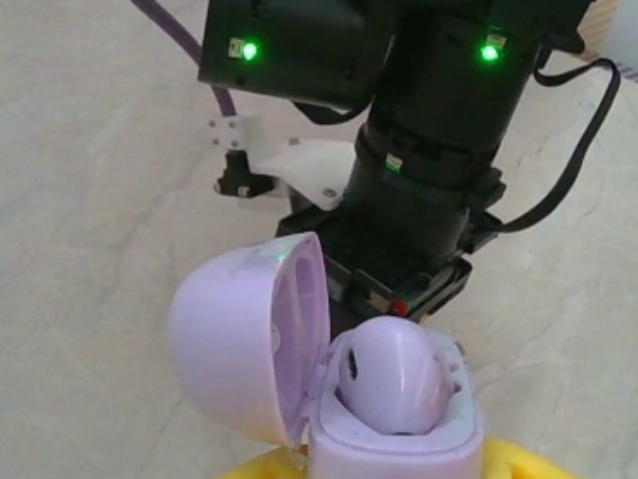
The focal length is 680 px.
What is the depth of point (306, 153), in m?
0.326
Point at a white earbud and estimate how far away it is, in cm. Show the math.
Position in the image: (395, 384)
Edges: (357, 326), (426, 432)
Size in the image = sqrt((426 - 357)^2 + (432 - 326)^2) = 126 px
Real size: about 1.4 cm
Depth = focal length * real size / size in the image = 680 * 1.4 / 126 = 7.6 cm
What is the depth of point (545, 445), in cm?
36.0
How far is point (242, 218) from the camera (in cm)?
43.9
